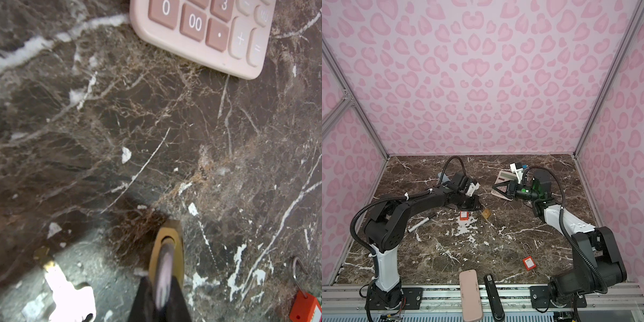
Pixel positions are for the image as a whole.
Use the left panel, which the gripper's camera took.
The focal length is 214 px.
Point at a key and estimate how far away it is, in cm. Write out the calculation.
Pixel: (69, 298)
Edges: (52, 295), (92, 289)
Size in pixels = √((92 - 52)² + (295 - 289)²) = 40 px
Physical size ≈ 2.1 cm
Distance from the camera = focal length × physical size / size in pixels = 214 × 2.1 / 40 = 11.2 cm
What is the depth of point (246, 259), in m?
0.211
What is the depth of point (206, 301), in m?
0.181
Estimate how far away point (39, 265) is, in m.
0.105
